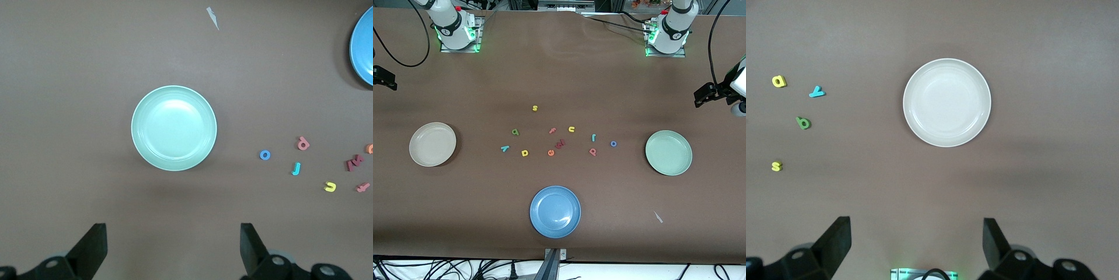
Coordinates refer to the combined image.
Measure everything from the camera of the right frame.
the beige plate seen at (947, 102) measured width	7.8 inches
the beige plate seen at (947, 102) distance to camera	20.7 inches
